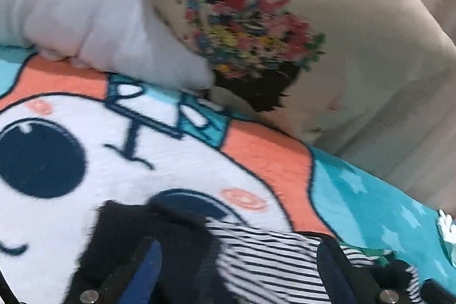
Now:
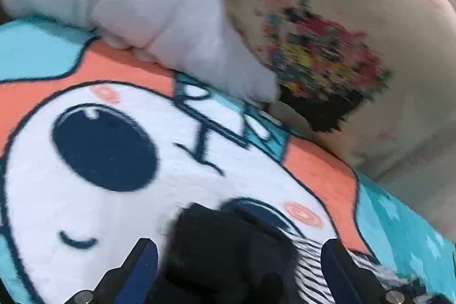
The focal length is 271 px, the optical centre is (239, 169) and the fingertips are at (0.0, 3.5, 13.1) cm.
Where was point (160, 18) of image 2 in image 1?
[82, 24]
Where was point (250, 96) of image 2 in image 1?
[185, 86]
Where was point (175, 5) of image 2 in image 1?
[94, 9]
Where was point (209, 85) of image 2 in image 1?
[143, 81]
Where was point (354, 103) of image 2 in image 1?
[291, 76]
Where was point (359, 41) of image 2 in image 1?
[281, 9]
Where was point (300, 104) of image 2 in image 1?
[236, 86]
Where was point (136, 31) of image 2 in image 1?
[64, 41]
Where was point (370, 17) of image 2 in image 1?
out of view
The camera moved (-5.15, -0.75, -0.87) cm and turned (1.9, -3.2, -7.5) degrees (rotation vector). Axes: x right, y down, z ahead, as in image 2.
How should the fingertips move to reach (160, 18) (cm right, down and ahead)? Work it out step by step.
In image 1: (82, 24)
Lens distortion: too large to triangulate
Depth ≈ 25.3 cm
Right of the camera ≈ -8.6 cm
Down from the camera ≈ -16.4 cm
From the fingertips = (right, down, depth) - fingertips = (-8.6, -16.4, 25.3) - (0.0, 3.5, 13.1) = (-8.6, -19.9, 12.2) cm
Between the fingers? no
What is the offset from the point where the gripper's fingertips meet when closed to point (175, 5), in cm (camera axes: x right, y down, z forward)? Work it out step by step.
In image 1: (94, 9)
Lens distortion: too large to triangulate
Depth ≈ 24.5 cm
Right of the camera ≈ -6.9 cm
Down from the camera ≈ -17.5 cm
From the fingertips = (right, down, depth) - fingertips = (-6.9, -17.5, 24.5) - (0.0, 3.5, 13.1) = (-6.9, -21.0, 11.4) cm
Between the fingers? no
